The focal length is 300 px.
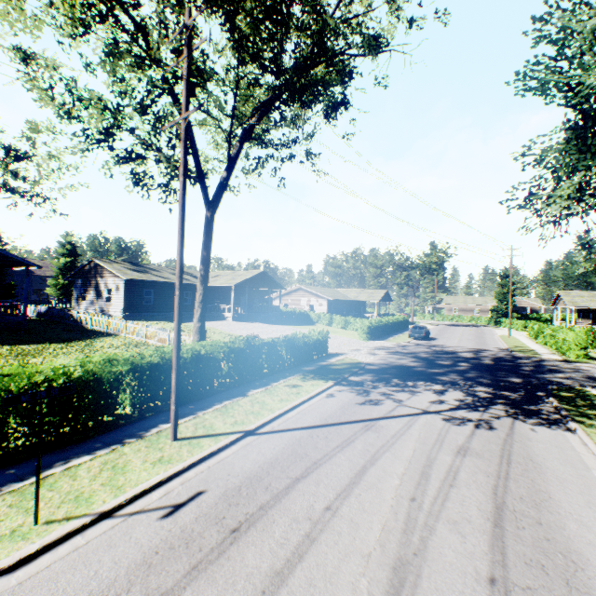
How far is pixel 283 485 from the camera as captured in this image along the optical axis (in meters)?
6.52

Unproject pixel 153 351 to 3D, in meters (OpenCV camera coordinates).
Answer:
(-5.37, 1.98, 11.05)

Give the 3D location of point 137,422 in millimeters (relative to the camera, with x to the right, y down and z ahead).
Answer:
(-5012, 3879, 9297)

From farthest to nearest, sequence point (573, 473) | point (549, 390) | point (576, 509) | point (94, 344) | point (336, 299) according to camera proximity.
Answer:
point (336, 299), point (94, 344), point (549, 390), point (573, 473), point (576, 509)

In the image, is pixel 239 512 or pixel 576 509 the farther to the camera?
pixel 576 509

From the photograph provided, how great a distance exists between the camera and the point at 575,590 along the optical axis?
430 cm

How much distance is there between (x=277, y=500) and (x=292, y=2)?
1637 cm

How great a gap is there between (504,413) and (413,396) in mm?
3279

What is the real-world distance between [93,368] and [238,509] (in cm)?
576

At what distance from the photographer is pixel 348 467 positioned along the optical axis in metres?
7.33

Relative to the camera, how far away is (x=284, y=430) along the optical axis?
30.5 feet

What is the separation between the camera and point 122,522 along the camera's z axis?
17.5ft

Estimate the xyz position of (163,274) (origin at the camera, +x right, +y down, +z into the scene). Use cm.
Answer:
(-1547, -273, 3425)

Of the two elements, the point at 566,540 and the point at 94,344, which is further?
the point at 94,344

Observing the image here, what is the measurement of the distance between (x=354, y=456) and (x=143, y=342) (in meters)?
17.6

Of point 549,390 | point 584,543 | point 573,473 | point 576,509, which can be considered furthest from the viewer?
point 549,390

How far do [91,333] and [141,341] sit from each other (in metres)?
4.30

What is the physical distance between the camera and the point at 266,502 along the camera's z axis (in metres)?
5.96

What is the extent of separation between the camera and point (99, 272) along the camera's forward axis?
31.5 meters

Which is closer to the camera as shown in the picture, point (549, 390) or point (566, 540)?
point (566, 540)

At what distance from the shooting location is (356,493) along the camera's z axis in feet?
20.8

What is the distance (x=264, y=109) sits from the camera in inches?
599

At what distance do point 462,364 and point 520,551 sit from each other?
17364mm
